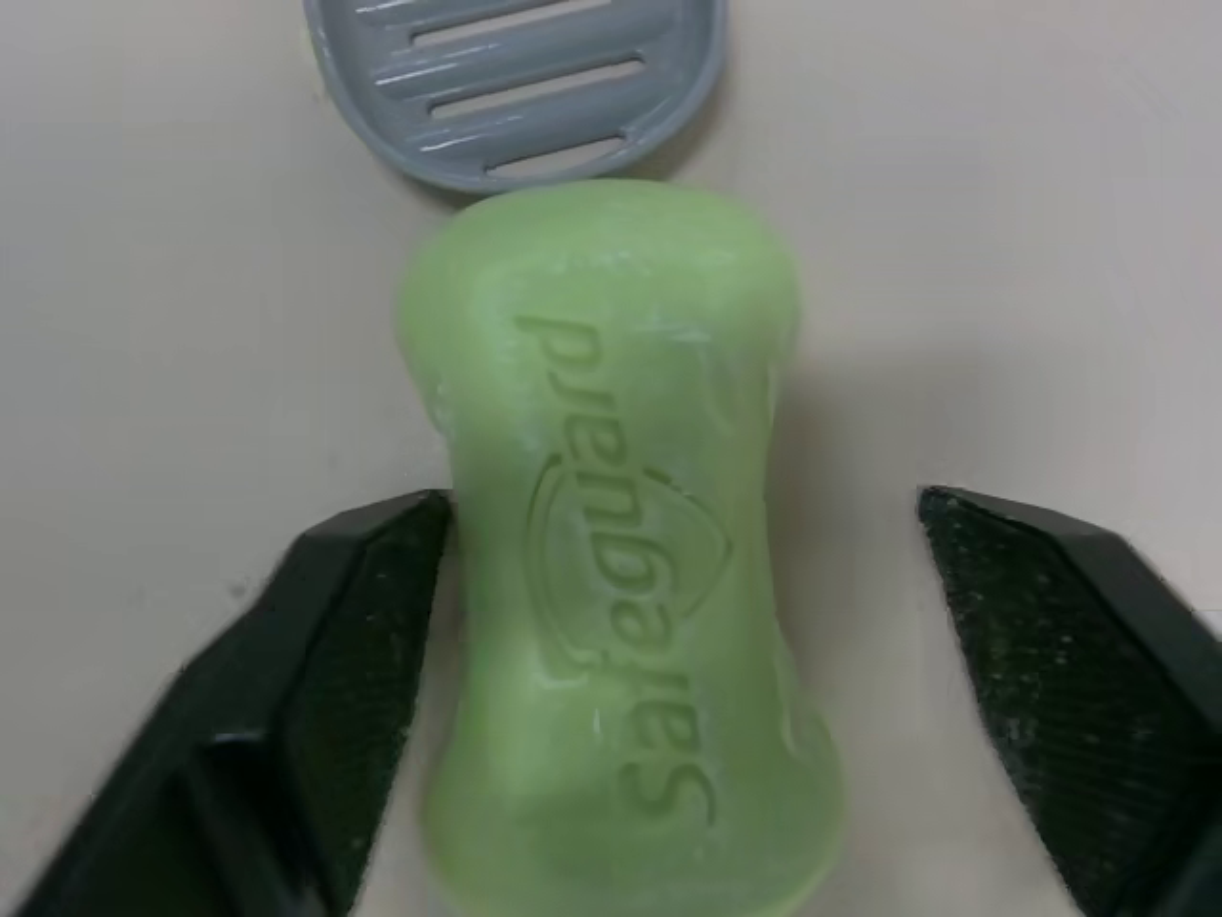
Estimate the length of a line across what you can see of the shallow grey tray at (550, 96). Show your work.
Physical size ≈ 5.3 cm
Edges: (333, 96), (707, 96)
Apparent size = 707 - 333 = 374 px
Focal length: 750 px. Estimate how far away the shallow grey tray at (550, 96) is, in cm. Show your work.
Depth = focal length × physical size / apparent size = 750 × 5.3 / 374 = 10.6 cm
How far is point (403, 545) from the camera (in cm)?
8.6
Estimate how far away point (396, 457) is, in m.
0.105
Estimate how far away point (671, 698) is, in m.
0.074
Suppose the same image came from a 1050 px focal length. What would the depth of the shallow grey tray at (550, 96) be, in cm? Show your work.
Depth = focal length × physical size / apparent size = 1050 × 5.3 / 374 = 14.9 cm
